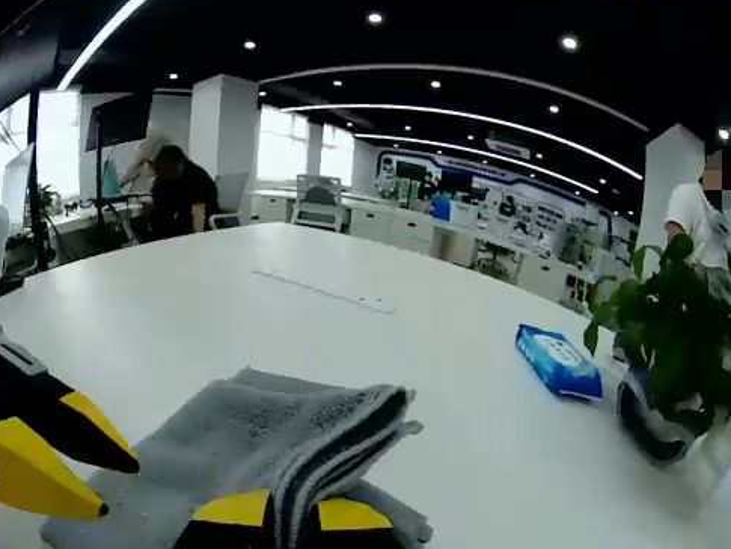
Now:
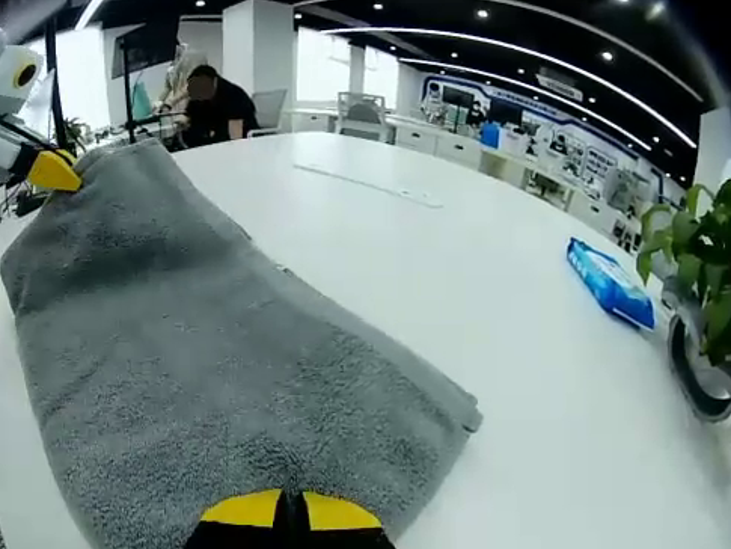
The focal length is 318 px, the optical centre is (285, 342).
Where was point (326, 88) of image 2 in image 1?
[285, 167]
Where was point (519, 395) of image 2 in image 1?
[464, 503]
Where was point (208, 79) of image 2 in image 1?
[175, 161]
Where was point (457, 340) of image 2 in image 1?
[408, 461]
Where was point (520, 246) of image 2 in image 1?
[470, 343]
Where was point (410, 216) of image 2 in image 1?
[366, 328]
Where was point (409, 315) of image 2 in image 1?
hidden
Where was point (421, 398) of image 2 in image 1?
hidden
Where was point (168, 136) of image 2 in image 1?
[134, 216]
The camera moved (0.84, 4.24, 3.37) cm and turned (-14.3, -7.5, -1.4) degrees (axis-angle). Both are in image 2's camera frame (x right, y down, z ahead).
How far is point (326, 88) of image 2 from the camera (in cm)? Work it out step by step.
Match in image 1: (285, 167)
Lens distortion: too large to triangulate
Depth ≈ 409.2 cm
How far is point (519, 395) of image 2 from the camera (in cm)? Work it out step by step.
Match in image 1: (464, 503)
Lens distortion: too large to triangulate
Depth ≈ 16.1 cm
